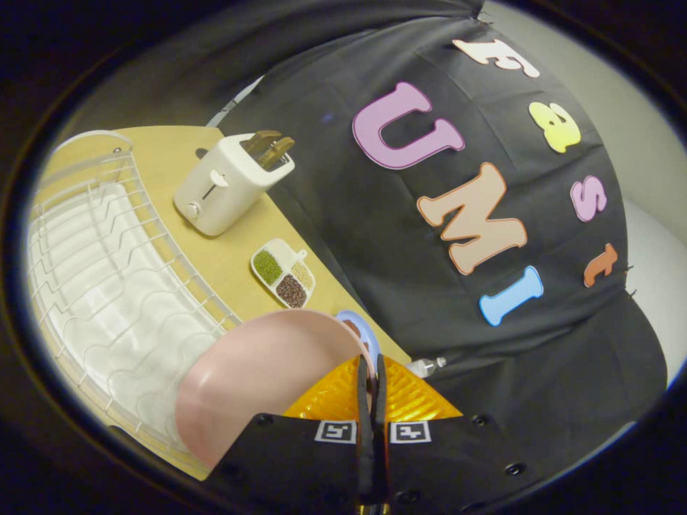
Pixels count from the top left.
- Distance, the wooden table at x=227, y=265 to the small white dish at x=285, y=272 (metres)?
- approximately 0.146 metres
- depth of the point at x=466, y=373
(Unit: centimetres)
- approximately 89.4 centimetres
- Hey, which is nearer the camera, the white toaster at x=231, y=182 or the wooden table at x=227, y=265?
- the white toaster
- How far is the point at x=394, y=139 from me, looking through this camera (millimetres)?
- approximately 609 millimetres
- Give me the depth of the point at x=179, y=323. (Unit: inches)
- approximately 10.3 inches
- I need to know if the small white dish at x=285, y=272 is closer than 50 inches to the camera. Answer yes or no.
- yes
